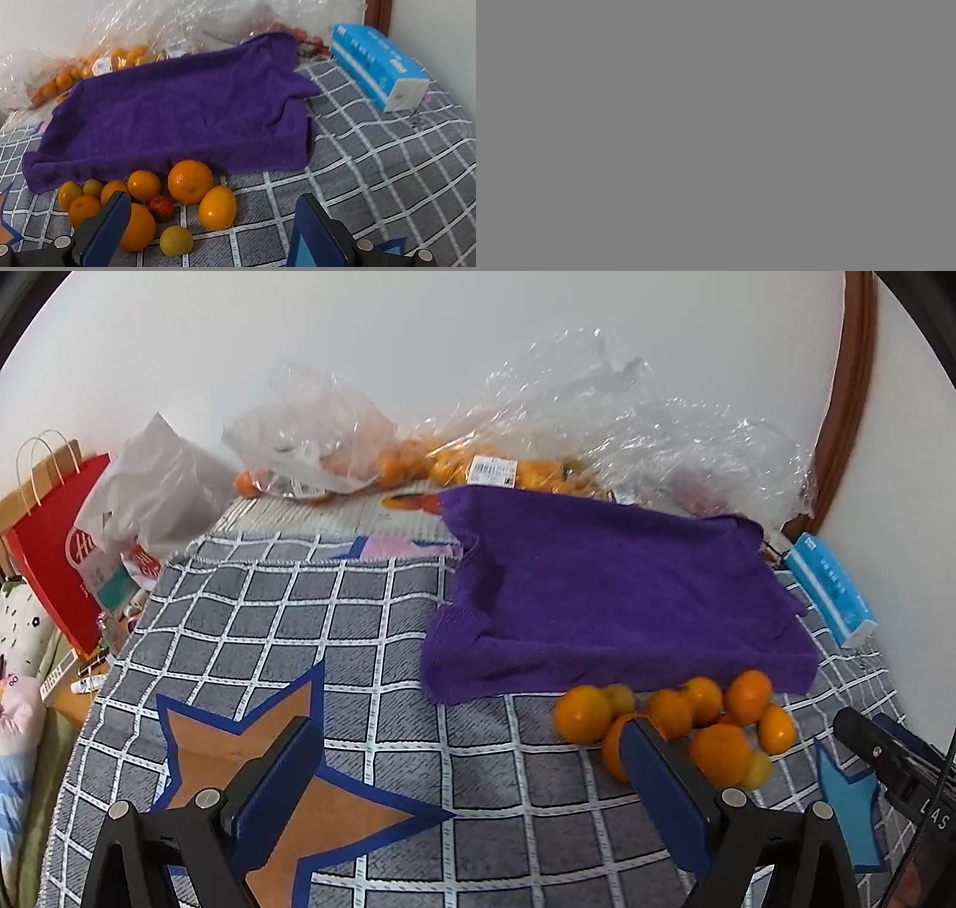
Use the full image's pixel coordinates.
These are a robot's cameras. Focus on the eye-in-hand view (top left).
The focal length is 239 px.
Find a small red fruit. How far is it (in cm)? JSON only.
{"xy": [161, 207], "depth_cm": 20.3}
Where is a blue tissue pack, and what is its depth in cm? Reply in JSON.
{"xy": [378, 65], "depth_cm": 24.0}
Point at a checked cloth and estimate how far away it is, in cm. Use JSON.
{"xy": [382, 176], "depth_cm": 19.0}
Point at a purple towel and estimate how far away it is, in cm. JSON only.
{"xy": [185, 107], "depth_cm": 32.2}
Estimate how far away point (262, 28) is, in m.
0.38
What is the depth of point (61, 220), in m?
0.22
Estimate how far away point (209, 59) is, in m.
0.37
